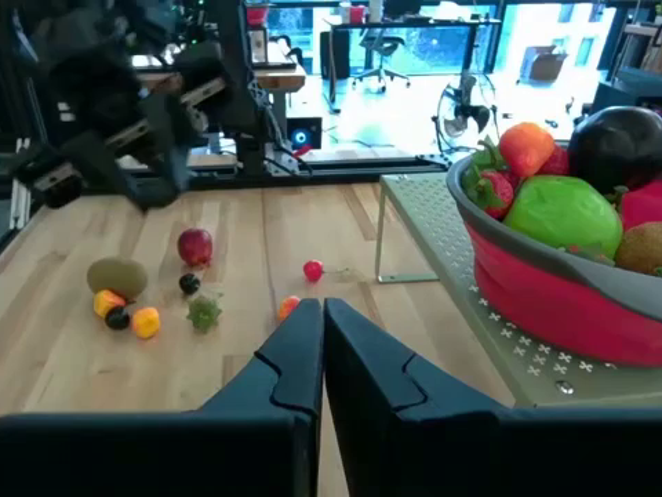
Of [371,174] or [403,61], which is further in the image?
[403,61]

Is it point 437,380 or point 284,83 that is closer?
point 437,380

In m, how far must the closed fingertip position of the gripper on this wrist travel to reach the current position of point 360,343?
0.03

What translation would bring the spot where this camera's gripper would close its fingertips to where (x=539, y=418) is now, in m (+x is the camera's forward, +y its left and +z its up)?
(-0.073, -0.016, 0.005)

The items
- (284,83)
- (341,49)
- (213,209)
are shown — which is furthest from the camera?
(341,49)

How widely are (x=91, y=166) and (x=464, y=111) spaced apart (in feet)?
10.75

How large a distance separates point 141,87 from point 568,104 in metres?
4.11

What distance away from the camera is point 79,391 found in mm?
393

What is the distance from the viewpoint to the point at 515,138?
11.39 inches

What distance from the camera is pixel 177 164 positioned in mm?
318

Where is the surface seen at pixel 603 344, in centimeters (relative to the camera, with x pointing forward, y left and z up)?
(25.5, -14.6, -5.2)

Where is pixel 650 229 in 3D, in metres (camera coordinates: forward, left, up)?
(0.281, -0.188, 0.011)

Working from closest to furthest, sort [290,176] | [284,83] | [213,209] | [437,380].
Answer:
[437,380], [213,209], [290,176], [284,83]

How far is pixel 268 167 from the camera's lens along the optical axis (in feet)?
2.67

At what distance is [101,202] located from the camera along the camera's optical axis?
72.6cm

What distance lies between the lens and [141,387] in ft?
1.32

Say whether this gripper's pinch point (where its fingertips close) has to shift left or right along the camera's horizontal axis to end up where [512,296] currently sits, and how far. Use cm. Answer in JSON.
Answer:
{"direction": "right", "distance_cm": 10.6}

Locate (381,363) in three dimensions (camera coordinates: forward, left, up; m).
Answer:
(0.072, -0.008, -0.018)

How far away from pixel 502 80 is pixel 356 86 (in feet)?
3.85

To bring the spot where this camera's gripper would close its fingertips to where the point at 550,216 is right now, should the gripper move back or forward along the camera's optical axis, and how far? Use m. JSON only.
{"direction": "forward", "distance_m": 0.160}

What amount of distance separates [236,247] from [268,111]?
25.3cm

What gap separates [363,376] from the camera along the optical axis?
6.9 centimetres

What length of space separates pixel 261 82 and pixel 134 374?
1.38 metres

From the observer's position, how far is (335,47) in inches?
137.50

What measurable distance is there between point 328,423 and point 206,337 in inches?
6.41

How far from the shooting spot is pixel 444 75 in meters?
3.61

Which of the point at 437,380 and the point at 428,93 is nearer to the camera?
the point at 437,380
